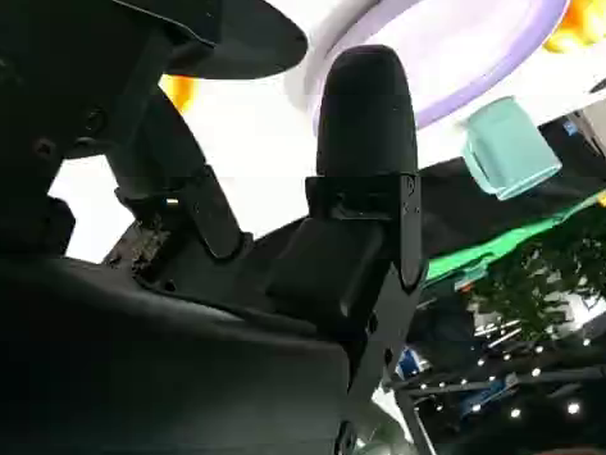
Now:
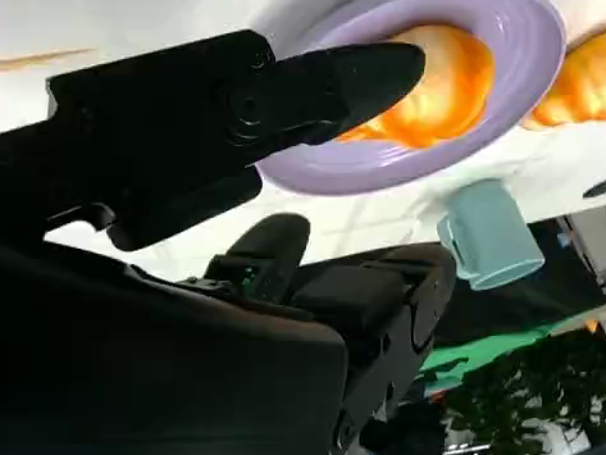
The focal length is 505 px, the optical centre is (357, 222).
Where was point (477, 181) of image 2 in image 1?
[492, 101]
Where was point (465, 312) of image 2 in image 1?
[486, 211]
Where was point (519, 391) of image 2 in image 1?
[539, 270]
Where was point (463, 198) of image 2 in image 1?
[481, 119]
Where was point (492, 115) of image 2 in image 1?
[507, 53]
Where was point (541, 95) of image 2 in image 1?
[551, 31]
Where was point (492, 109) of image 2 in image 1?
[507, 47]
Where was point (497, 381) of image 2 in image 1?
[517, 264]
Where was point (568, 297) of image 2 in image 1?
[580, 182]
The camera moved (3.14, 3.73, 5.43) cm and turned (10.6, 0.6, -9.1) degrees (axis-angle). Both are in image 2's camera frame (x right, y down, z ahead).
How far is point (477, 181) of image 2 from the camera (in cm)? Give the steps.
Match in image 1: (492, 101)
Lens distortion: small
Without the rotation = (492, 101) rotated by (-10.6, -0.6, 9.1) degrees = (493, 218)
Disparity in y = 218 - 181 = 37 px
Pixels from centre = 218 - 222 = -4 px
Depth = (focal length · move down - pixels from centre · move ahead) / disparity = (505 · 3.73 - (-4) · 5.43) / 37 = (1883.65 - (-21.72)) / 37 = 1905.37 / 37 = 51.5 cm
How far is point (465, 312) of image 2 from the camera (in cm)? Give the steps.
Match in image 1: (486, 211)
Lens distortion: small
Without the rotation = (486, 211) rotated by (-10.6, -0.6, 9.1) degrees = (475, 325)
Disparity in y = 325 - 312 = 13 px
Pixels from centre = 325 - 222 = 103 px
Depth = (focal length · move down - pixels from centre · move ahead) / disparity = (505 · 3.73 - 103 · 5.43) / 13 = (1883.65 - 559.29) / 13 = 1324.36 / 13 = 101.9 cm
